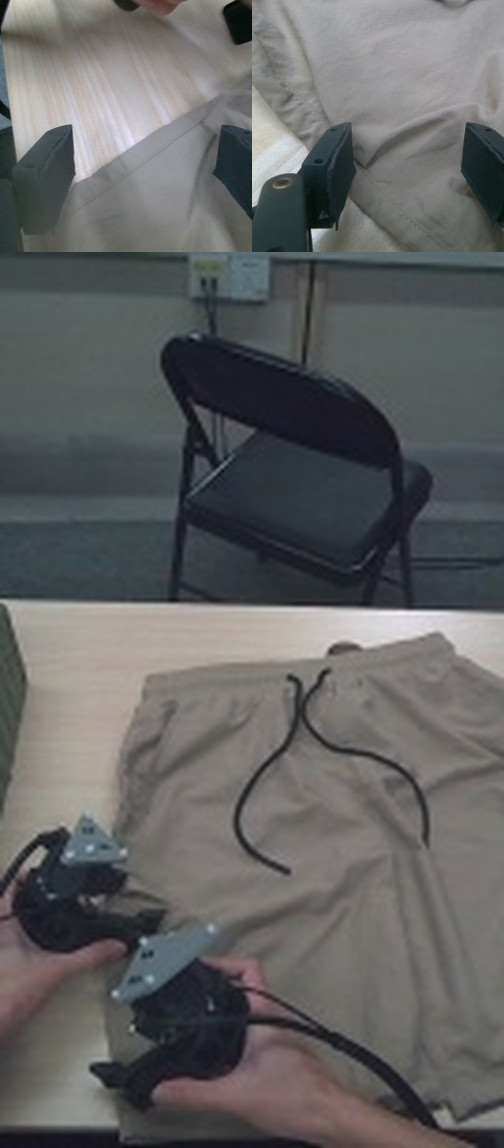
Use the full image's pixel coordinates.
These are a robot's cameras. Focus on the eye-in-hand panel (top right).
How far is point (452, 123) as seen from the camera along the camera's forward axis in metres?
0.10

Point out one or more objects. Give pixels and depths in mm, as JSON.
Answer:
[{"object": "shorts", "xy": [458, 73], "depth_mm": 125}]

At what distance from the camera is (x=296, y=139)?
107 mm

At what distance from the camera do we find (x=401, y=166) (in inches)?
3.76

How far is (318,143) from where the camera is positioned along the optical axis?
8.1cm

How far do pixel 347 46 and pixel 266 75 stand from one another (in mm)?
48

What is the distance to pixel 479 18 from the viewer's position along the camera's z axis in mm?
151

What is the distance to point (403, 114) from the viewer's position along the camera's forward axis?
4.23 inches

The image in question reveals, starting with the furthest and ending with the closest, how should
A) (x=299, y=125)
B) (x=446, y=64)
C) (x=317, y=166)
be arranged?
(x=446, y=64), (x=299, y=125), (x=317, y=166)

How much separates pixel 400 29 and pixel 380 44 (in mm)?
21

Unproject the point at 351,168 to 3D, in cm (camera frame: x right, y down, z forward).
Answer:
(-1.0, 1.7, 9.0)

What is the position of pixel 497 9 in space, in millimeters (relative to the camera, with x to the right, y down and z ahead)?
(86, -84, 160)

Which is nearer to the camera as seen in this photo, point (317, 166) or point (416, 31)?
point (317, 166)

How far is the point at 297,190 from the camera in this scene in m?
0.06

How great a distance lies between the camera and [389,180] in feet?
0.31

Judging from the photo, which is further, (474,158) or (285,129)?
(285,129)

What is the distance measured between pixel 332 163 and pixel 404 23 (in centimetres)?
11.6

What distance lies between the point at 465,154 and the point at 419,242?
3.8 centimetres
